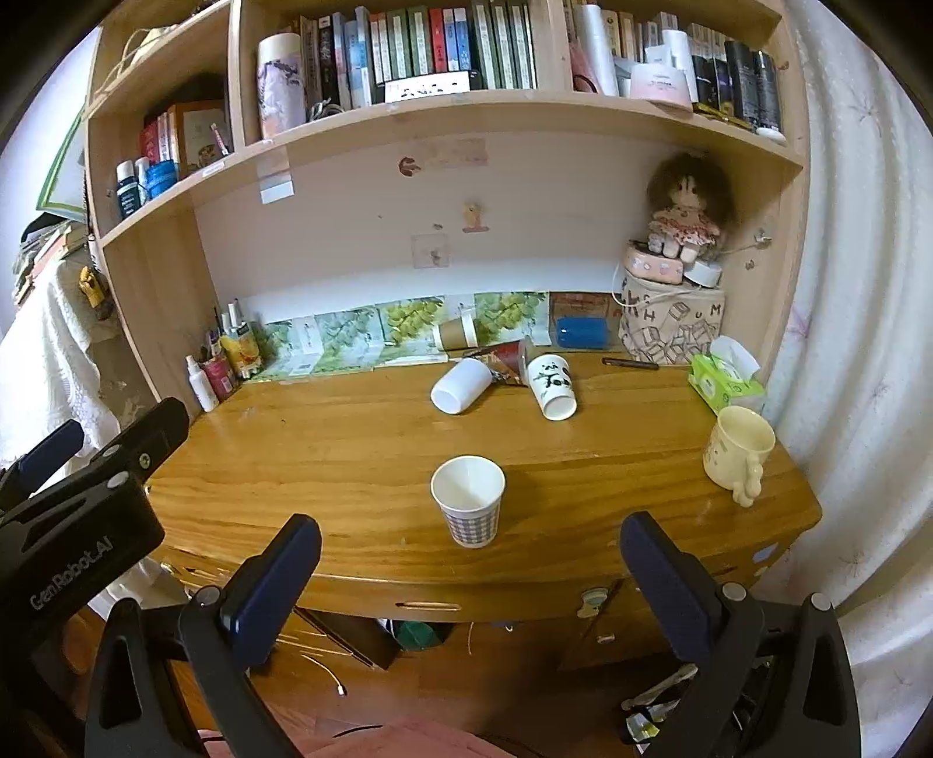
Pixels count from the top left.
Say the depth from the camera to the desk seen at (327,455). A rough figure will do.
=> I'd say 50 cm.
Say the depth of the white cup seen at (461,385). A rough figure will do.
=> I'd say 54 cm.
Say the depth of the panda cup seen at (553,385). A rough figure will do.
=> I'd say 51 cm.
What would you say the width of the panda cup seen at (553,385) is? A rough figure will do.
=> Looks like 6 cm.
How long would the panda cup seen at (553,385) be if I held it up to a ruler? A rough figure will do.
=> It comes to about 10 cm.
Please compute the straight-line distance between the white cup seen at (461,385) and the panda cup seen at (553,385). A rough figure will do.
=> approx 14 cm
